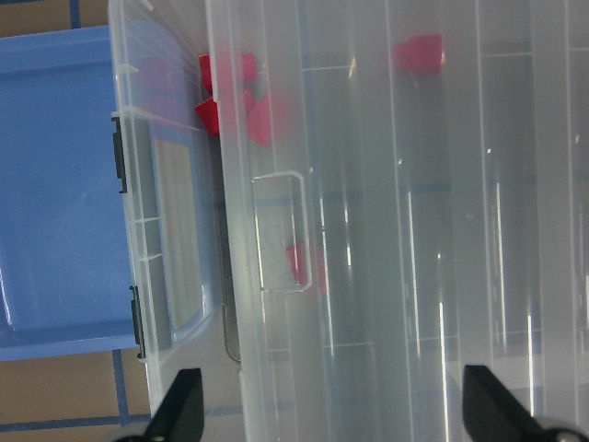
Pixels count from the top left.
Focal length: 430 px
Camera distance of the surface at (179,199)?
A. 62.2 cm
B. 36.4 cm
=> B
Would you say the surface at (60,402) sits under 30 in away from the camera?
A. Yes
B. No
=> A
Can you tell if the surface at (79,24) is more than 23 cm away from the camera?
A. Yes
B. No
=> A
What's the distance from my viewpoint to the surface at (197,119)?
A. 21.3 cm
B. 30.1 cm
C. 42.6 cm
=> C
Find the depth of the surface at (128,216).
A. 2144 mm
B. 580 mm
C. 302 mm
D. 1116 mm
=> C
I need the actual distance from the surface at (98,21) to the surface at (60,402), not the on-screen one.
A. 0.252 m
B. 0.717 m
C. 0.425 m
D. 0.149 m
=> C
